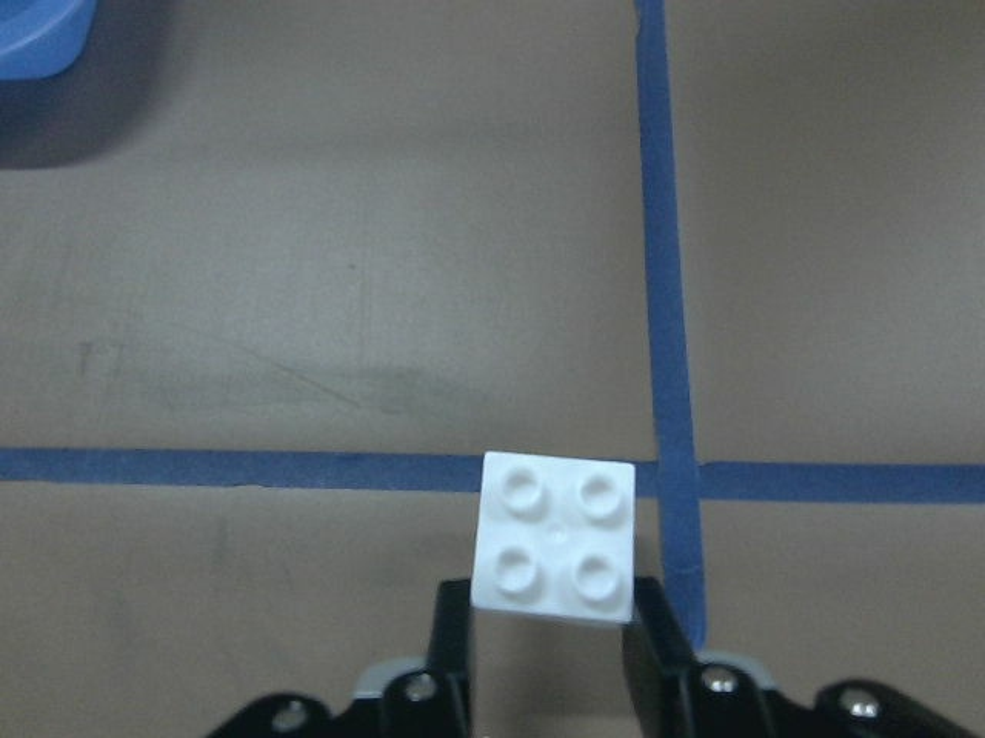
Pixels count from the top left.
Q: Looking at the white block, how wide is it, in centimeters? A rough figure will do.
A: roughly 3 centimeters
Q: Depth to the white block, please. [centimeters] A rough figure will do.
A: roughly 14 centimeters
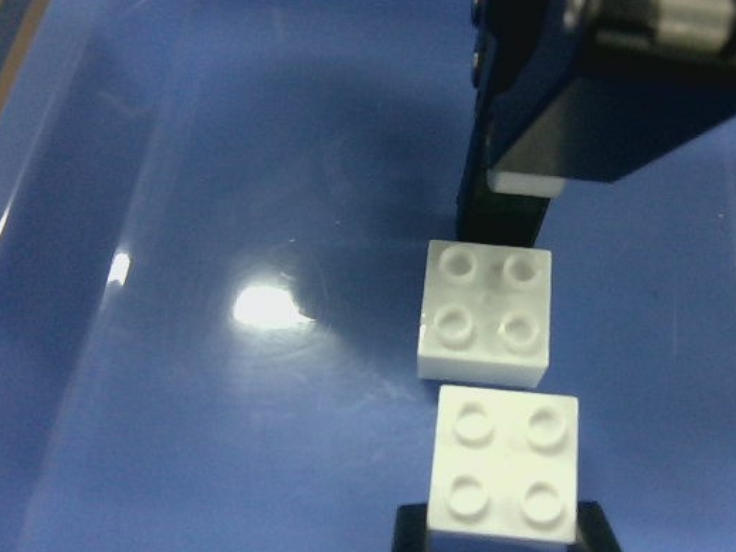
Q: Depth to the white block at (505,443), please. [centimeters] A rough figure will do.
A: roughly 14 centimeters
